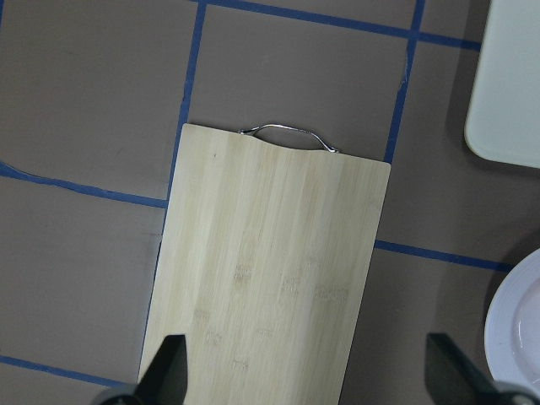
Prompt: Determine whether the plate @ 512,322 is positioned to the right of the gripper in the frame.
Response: Yes

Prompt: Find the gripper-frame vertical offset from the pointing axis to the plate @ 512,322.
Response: Move the gripper 10.5 centimeters down.

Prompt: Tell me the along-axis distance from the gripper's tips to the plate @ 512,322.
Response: 26.5 centimeters from the fingertips.

